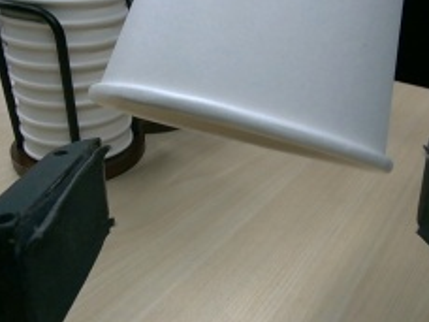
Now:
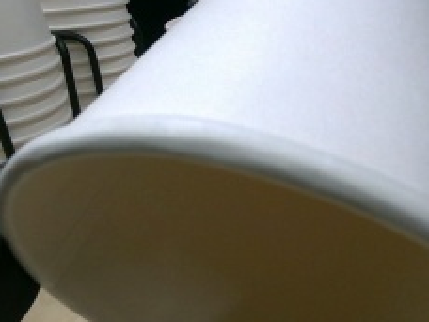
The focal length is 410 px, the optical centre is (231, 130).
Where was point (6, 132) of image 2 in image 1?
[69, 75]
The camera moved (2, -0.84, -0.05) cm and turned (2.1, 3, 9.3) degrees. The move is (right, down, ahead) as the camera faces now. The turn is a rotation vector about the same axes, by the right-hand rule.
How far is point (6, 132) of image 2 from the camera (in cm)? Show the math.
Match in image 1: (69, 75)
Lens distortion: small
With the camera's turn undone = (69, 75) rotated by (-2.1, -3, -9.3) degrees = (39, 118)
Parallax in x = 39 - 6 = 33 px
Pixels from centre = 39 - 231 = -192 px
Depth = (focal length * move right - pixels from centre * move ahead) / parallax = (410 * 2 - (-192) * (-0.05)) / 33 = (820 - 9.6) / 33 = 810.4 / 33 = 24.6 cm
